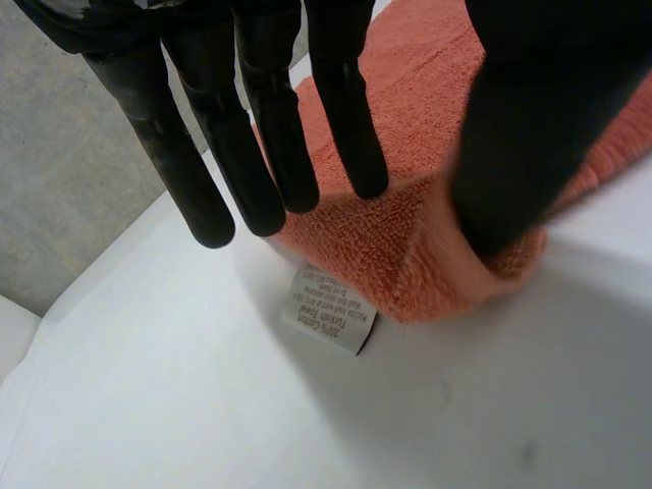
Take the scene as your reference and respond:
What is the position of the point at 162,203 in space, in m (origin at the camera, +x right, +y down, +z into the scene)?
(-0.224, -0.061, 0.543)

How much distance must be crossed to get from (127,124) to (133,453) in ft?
1.64

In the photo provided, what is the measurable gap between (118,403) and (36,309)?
1.537 feet

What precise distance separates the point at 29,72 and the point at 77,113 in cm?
6.5

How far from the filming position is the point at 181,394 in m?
0.18

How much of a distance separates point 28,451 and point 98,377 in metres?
0.06

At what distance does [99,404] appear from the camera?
234 millimetres

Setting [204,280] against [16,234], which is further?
[16,234]

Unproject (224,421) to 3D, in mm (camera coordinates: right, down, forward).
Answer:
(-40, 67, 154)

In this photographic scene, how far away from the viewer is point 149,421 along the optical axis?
188 millimetres

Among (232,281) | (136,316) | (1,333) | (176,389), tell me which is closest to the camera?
(176,389)

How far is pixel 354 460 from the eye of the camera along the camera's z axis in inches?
4.36

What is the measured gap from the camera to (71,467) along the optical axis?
205mm

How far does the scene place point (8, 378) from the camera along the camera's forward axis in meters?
0.42

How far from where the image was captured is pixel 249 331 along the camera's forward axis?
7.25 inches

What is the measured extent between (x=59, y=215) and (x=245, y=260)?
0.45 m

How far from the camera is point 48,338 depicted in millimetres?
436

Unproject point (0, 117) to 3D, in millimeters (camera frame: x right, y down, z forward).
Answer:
(-408, -163, 495)

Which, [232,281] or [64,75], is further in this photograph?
[64,75]

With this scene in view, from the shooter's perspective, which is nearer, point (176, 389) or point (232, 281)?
point (176, 389)

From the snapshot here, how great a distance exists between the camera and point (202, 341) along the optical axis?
0.674 ft

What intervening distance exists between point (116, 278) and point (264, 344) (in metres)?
0.30

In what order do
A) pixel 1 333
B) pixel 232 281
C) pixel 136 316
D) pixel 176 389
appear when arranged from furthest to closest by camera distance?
pixel 1 333 → pixel 136 316 → pixel 232 281 → pixel 176 389
